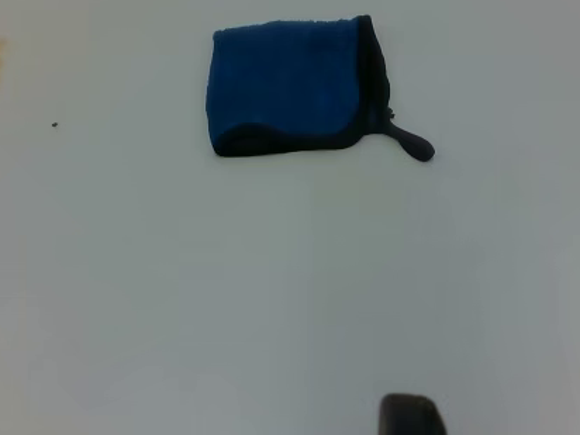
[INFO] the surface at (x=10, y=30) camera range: 25 inches.
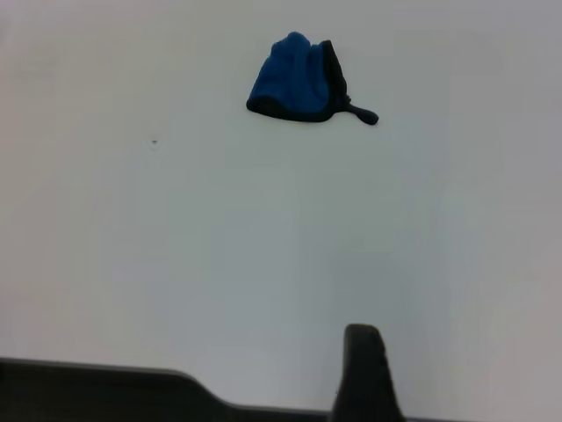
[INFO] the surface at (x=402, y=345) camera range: 19 inches.
